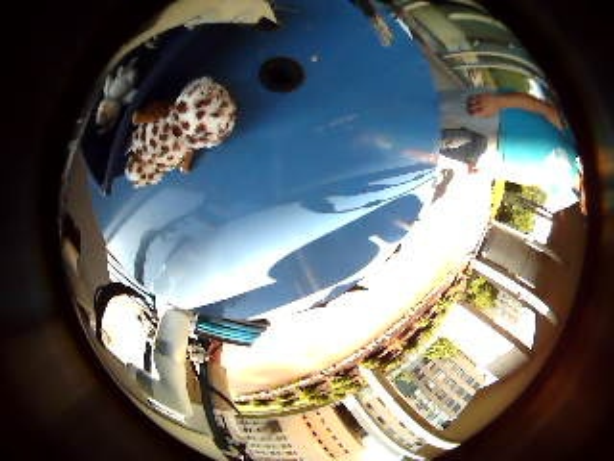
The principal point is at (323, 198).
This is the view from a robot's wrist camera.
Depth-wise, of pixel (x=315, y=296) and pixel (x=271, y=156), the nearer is pixel (x=271, y=156).
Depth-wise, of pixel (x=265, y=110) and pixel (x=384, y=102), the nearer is pixel (x=265, y=110).
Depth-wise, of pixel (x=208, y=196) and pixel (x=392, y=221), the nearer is pixel (x=208, y=196).
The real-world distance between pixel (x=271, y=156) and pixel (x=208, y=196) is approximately 12.2 centimeters.
